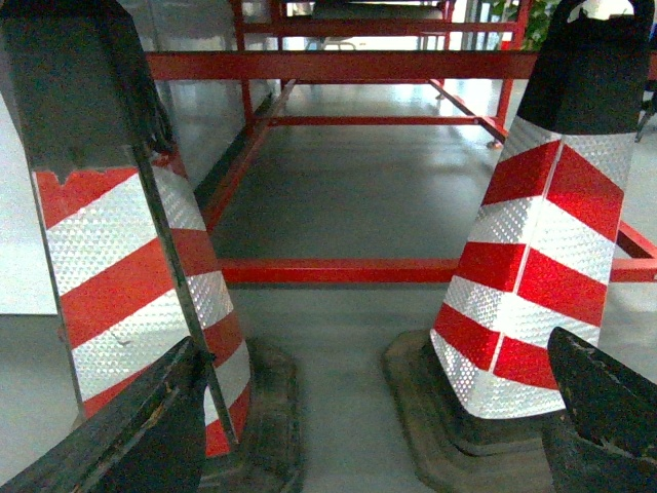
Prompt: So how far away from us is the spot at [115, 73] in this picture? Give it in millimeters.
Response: 364mm

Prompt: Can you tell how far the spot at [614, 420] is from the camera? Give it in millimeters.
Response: 79mm

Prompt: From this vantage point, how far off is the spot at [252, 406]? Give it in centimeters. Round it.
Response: 66cm

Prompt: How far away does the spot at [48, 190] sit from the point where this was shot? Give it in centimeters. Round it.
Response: 40cm

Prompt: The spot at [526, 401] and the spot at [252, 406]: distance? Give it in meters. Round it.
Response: 0.41m

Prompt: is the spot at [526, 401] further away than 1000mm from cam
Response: no

